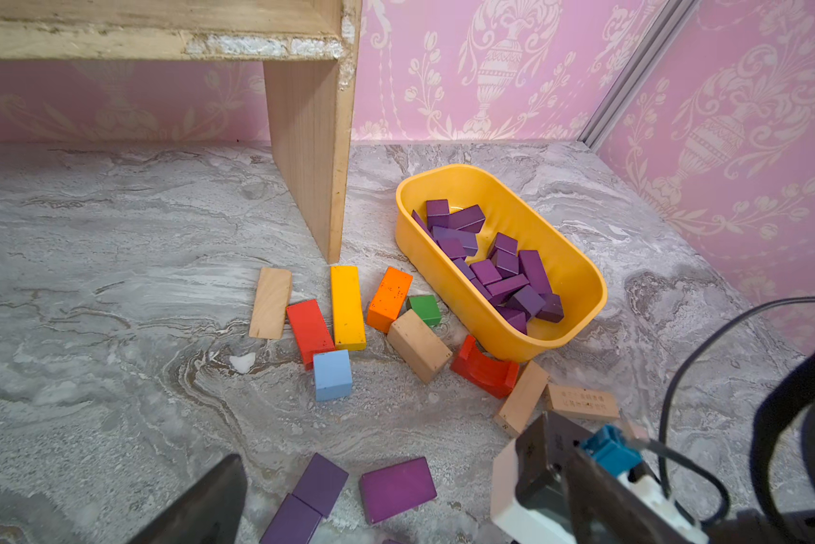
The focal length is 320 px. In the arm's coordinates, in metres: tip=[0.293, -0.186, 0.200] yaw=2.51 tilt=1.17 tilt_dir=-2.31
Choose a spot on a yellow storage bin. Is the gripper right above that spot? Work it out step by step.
Yellow storage bin: at (447, 174)
Going straight down, the gripper lands at: (343, 525)
Gap right in the picture ~ 0.089 m
Gap up in the picture ~ 0.355 m
Picture right, in the arm's axes = (cos(yaw), sin(yaw)) = (cos(2.51), sin(2.51)) = (-0.807, 0.590)
Picture up, in the arm's axes = (-sin(yaw), cos(yaw)) = (-0.590, -0.807)
Move = gap right * picture right + gap up * picture up = 0.089 * (-0.807, 0.590) + 0.355 * (-0.590, -0.807) = (-0.281, -0.234) m
Target = tip + move = (0.293, -0.186) + (-0.281, -0.234) = (0.012, -0.420) m
Distance to move = sqrt((-0.281)**2 + (-0.234)**2) = 0.366 m
Lined up (within 0.02 m)? 0.366 >= 0.02, so no
